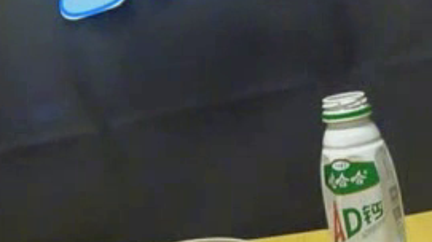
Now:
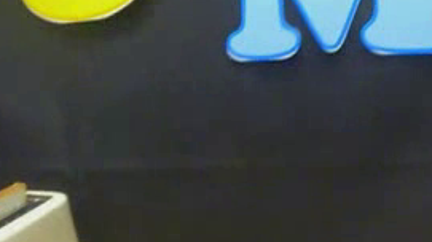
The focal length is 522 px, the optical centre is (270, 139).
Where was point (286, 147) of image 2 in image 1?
[130, 101]
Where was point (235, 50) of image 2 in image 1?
[68, 9]
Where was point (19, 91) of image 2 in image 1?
out of view
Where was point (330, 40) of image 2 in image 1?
out of view
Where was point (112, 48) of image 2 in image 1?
out of view
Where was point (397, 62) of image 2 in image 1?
out of view
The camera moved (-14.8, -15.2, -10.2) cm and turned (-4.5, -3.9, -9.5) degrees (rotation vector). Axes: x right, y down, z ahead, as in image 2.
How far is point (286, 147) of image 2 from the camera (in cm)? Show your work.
Match in image 1: (130, 101)
Lens distortion: too large to triangulate
Estimated depth: about 78.6 cm
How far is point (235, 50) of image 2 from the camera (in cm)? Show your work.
Match in image 1: (68, 9)
Lens distortion: too large to triangulate
Estimated depth: about 77.6 cm
